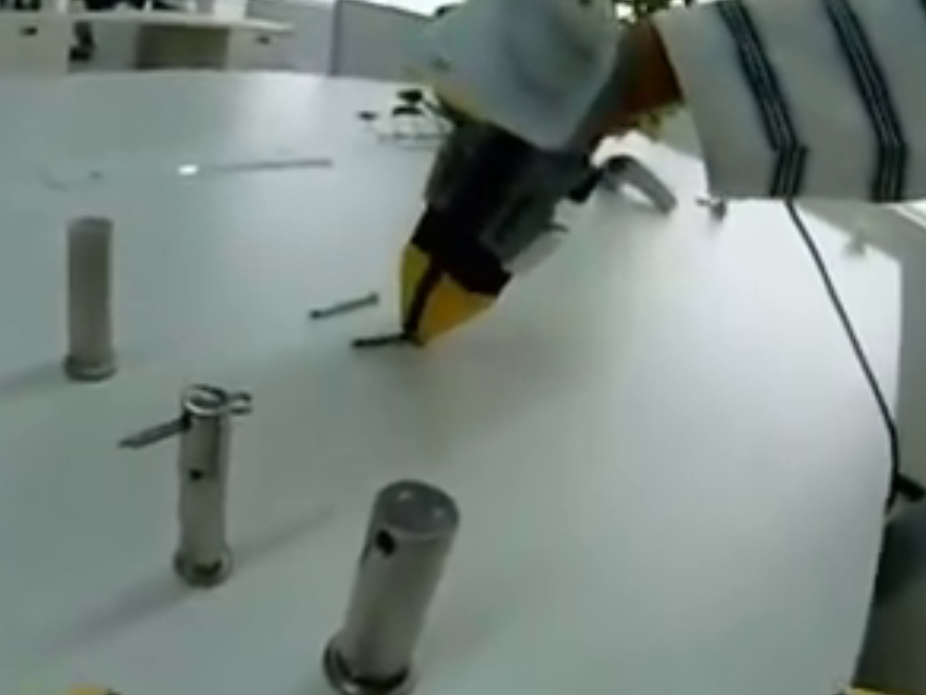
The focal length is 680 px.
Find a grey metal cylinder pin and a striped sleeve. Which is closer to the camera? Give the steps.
Grey metal cylinder pin: pixel (413, 522), depth ≈ 14.6 cm
Striped sleeve: pixel (851, 65), depth ≈ 22.8 cm
Depths: 14.6 < 22.8
Closer to the camera: grey metal cylinder pin
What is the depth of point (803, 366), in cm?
52.0
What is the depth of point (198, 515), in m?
0.177
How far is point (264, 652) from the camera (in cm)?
17.8
